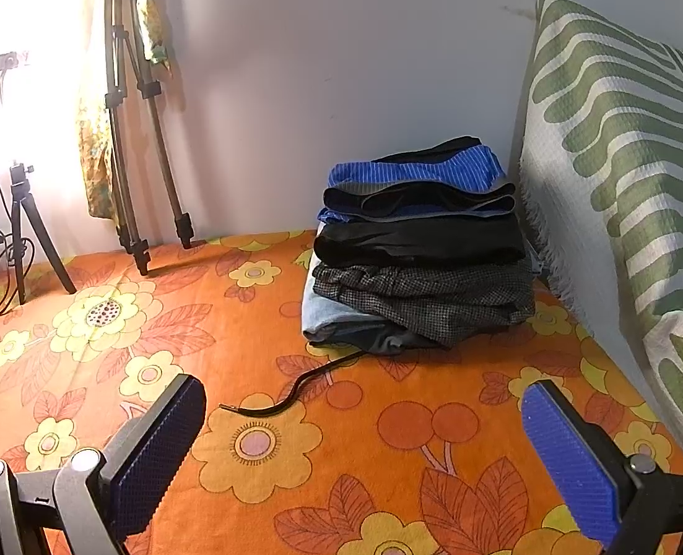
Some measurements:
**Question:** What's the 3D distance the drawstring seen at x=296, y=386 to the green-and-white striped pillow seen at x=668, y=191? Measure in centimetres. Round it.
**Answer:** ~47 centimetres

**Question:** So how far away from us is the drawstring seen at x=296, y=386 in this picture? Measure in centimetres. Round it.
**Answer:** ~33 centimetres

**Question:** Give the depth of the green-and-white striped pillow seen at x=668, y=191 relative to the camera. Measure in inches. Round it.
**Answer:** ~13 inches

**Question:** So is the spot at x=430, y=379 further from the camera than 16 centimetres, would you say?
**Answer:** Yes

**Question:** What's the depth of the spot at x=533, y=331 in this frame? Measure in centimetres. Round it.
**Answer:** ~39 centimetres

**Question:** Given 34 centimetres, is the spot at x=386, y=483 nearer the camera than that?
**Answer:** Yes

